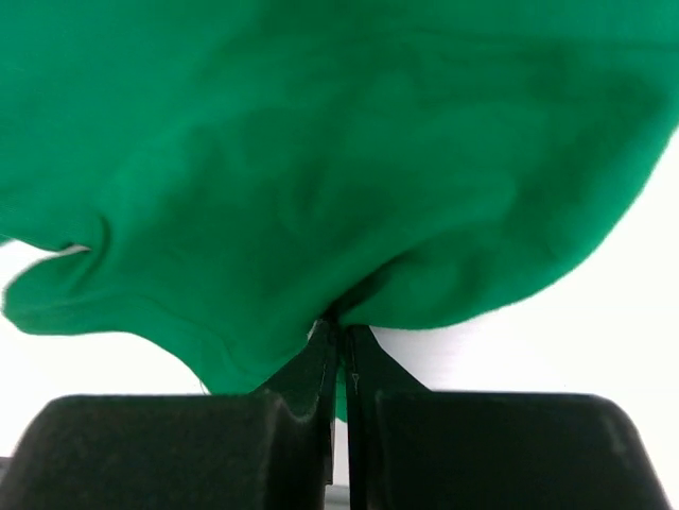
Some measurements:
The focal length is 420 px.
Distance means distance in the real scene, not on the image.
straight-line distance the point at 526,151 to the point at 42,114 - 13.8 centimetres.
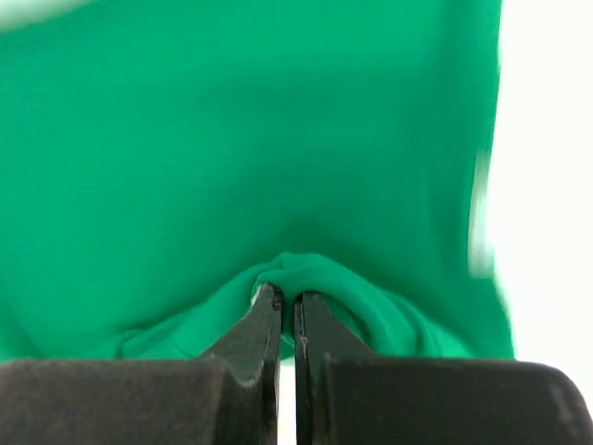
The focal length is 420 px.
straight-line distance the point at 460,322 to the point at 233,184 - 13.1 centimetres.
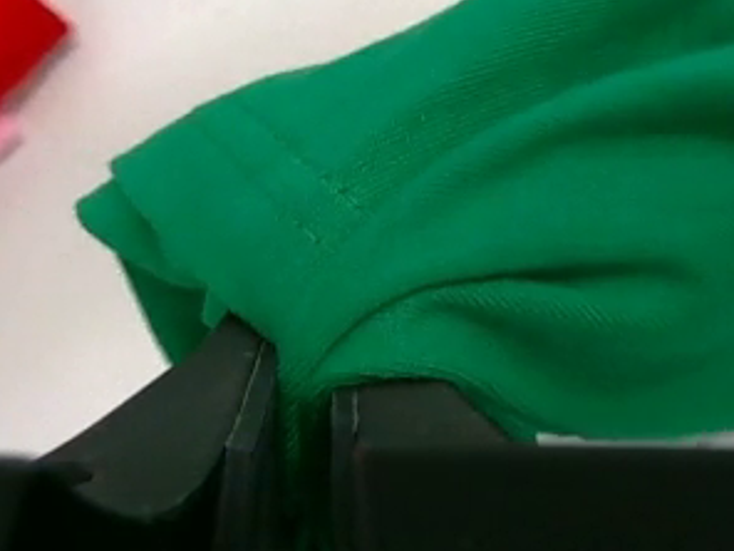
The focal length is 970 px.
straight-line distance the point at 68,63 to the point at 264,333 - 47.2 centimetres.
